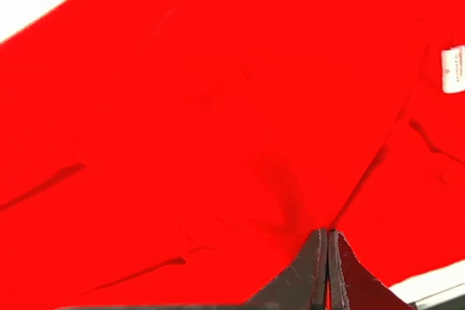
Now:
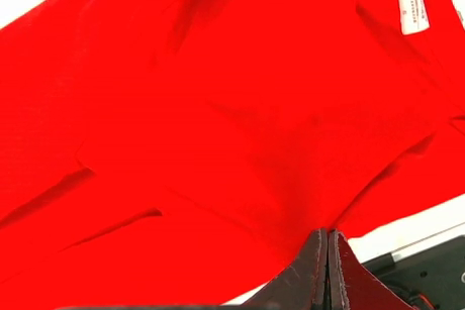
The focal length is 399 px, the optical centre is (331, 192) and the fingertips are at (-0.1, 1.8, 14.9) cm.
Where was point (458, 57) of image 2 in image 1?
out of view
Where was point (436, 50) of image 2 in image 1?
out of view
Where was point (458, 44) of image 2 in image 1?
out of view
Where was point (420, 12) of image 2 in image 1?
[463, 72]
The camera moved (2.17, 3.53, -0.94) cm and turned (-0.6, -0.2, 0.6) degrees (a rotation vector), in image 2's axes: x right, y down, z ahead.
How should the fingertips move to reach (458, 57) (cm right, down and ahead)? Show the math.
In image 1: out of view, so can't triangulate
Estimated depth: about 26.4 cm
Right of the camera = (x - centre x) * depth / focal length = (458 - 331) * 26.4 / 399 = 8.4 cm
Down from the camera = (y - centre y) * depth / focal length = (57 - 192) * 26.4 / 399 = -8.9 cm
Offset = (right, down, depth) - fingertips = (8.4, -8.9, 26.4) - (-0.1, 1.8, 14.9) = (8.5, -10.7, 11.5) cm
Between the fingers? no
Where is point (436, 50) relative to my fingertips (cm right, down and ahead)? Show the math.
In image 1: out of view, so can't triangulate
Estimated depth: about 26.1 cm
Right of the camera = (x - centre x) * depth / focal length = (436 - 331) * 26.1 / 399 = 6.9 cm
Down from the camera = (y - centre y) * depth / focal length = (50 - 192) * 26.1 / 399 = -9.3 cm
Offset = (right, down, depth) - fingertips = (6.9, -9.3, 26.1) - (-0.1, 1.8, 14.9) = (7.0, -11.1, 11.2) cm
Between the fingers? no
